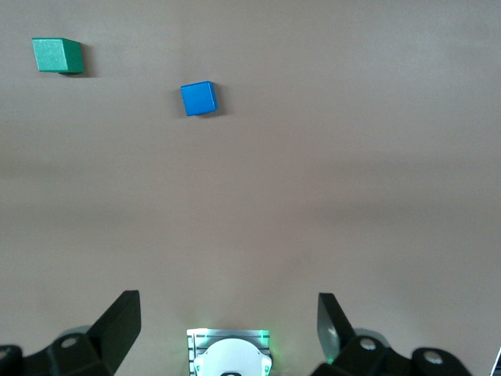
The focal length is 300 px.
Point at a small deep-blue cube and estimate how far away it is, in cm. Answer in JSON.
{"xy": [199, 95], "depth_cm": 50.2}
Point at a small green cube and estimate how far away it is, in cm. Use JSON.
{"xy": [58, 55], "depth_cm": 47.3}
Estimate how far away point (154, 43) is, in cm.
51.7
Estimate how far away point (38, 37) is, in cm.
51.2
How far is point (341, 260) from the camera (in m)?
0.654
